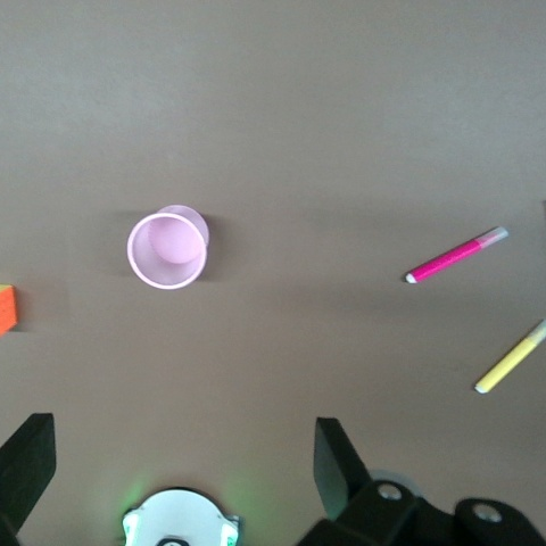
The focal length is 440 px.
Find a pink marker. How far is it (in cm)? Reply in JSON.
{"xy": [498, 233], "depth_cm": 56.6}
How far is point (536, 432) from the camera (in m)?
0.645
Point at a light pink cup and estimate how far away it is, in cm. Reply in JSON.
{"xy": [167, 243], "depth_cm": 59.2}
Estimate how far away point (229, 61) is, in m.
0.530
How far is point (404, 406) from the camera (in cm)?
64.8
